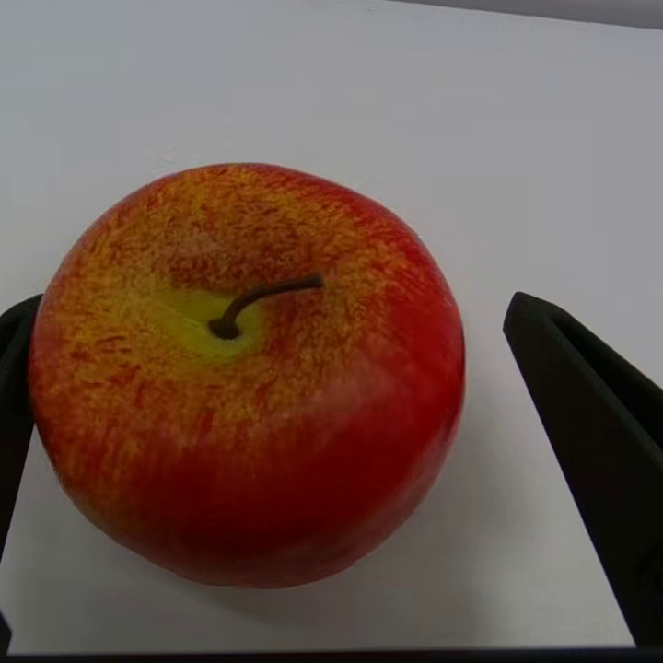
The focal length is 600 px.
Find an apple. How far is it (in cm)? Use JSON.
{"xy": [246, 371], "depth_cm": 8.7}
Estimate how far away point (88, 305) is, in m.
0.096
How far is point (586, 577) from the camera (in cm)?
13.7
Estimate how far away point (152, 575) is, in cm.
14.5
